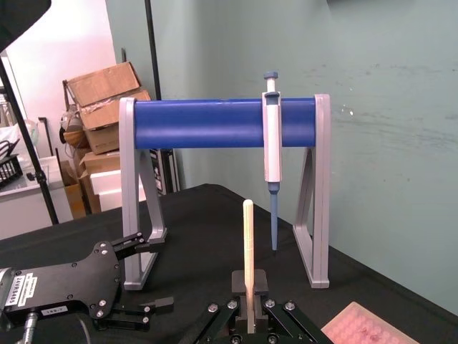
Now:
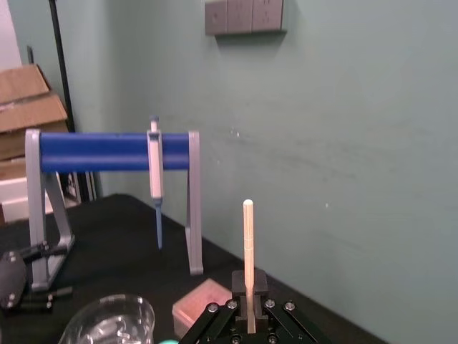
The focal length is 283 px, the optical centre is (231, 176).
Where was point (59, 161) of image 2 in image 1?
[154, 135]
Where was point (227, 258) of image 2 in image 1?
[356, 270]
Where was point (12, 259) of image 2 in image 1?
[103, 251]
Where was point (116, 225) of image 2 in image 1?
[209, 218]
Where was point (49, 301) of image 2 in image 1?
[146, 314]
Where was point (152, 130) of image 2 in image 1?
[270, 91]
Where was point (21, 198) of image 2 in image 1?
[114, 190]
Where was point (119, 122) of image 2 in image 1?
hidden
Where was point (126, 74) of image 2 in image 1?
[213, 59]
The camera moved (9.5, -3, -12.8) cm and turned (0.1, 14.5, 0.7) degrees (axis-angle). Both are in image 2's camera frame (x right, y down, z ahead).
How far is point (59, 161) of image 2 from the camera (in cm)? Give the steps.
Same point in image 1: (154, 135)
Lens distortion: small
Corrected for the turn = (154, 135) rotated by (-0.1, -14.5, -0.7) degrees = (69, 132)
Shift in y = 132 - 161 = -29 px
Pixels from centre = 132 - 176 = -44 px
Depth = (focal length · move down - pixels from centre · move ahead) / shift = (283 · (-3) - (-44) · (-12.8)) / (-29) = (-849 - 563.2) / (-29) = -1412.2 / (-29) = 48.7 cm
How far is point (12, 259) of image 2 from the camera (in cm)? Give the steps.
Same point in image 1: (103, 251)
Lens distortion: small
Corrected for the turn = (103, 251) rotated by (-0.1, -14.5, -0.7) degrees = (4, 267)
Shift in x = 4 - 12 = -8 px, too small to triangulate
Depth ≈ 39.0 cm
